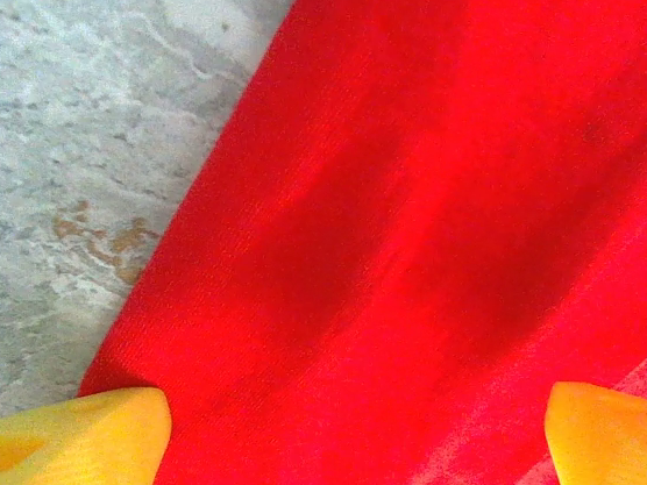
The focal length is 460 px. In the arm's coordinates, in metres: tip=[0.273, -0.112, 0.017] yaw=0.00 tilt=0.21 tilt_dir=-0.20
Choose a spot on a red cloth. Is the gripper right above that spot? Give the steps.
Red cloth: at (446, 215)
Where the gripper would land: (348, 389)
Error right in the picture: about 0.019 m
Error up in the picture: about 0.039 m
Picture right, in the arm's axes = (cos(yaw), sin(yaw)) = (cos(0.00), sin(0.00)) = (1.000, 0.000)
Picture up, in the arm's axes = (-sin(yaw), cos(yaw)) = (0.000, 1.000)
Move = error right * picture right + error up * picture up = 0.019 * (1.000, 0.000) + 0.039 * (0.000, 1.000) = (0.019, 0.039) m
New position = tip + move = (0.273, -0.112) + (0.019, 0.039) = (0.292, -0.073) m
Length of the move = sqrt(0.019^2 + 0.039^2) = 0.043 m
Lined up (within 0.02 m)? 0.043 >= 0.02, so no
